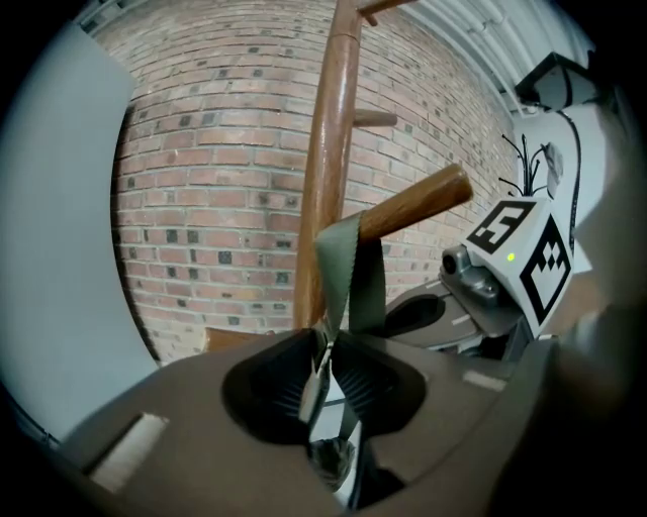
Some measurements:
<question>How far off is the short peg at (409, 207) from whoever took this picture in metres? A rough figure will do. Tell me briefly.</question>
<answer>It's 0.06 m away.</answer>
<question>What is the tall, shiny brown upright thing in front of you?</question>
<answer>It is a wooden post with pegs sticking out of it.</answer>
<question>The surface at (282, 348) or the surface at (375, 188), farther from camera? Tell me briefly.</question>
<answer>That would be the surface at (375, 188).</answer>
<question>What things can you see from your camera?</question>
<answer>I can see a brick wall, a wooden stand with pegs, a green strap, black gripper fingers, and a white block with black-and-white markers.</answer>
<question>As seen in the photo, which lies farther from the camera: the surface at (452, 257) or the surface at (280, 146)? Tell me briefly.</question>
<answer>The surface at (280, 146) is further.</answer>
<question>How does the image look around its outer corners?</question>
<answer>Dark, with fisheye distortion.</answer>
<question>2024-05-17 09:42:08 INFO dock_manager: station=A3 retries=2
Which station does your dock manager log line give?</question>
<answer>The log line gives station A3.</answer>
